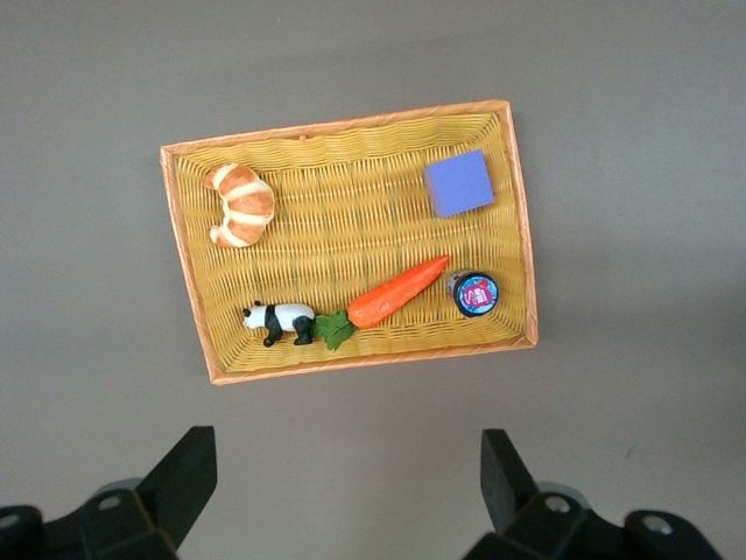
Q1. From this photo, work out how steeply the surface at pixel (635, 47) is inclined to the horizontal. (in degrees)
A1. 0°

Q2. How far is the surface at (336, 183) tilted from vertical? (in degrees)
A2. 88°

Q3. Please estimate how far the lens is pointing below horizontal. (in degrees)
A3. 83°

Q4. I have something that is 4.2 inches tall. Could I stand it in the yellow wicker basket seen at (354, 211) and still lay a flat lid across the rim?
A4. No

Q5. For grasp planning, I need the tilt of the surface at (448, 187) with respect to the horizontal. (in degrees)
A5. 2°

